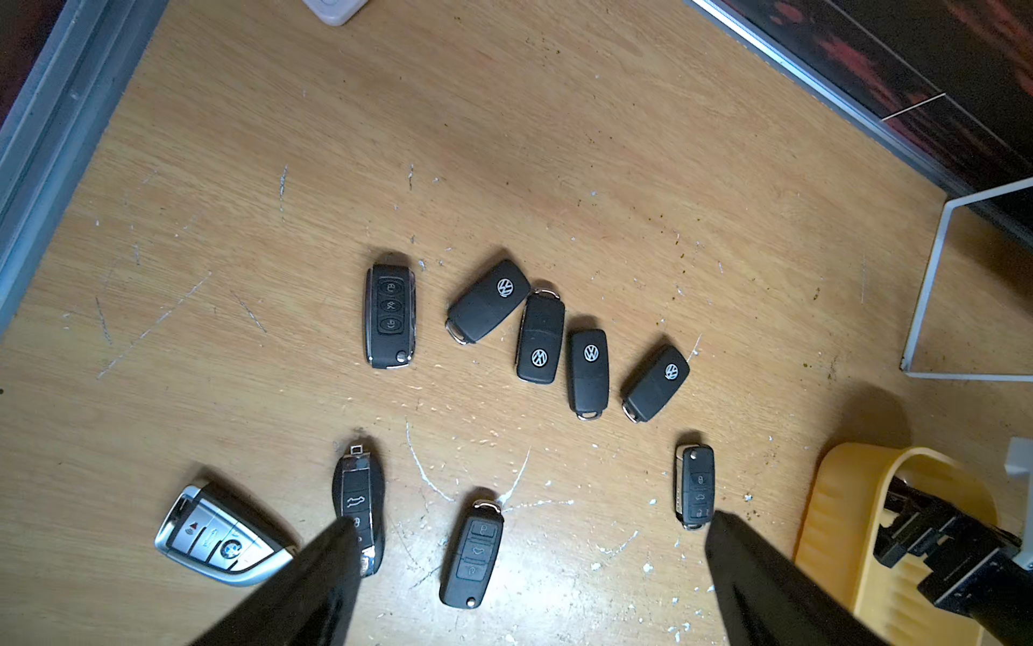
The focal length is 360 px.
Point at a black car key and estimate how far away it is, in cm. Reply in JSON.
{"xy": [493, 297], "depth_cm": 27.1}
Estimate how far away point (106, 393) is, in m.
0.221
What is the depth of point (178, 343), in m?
0.231
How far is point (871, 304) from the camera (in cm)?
39.9
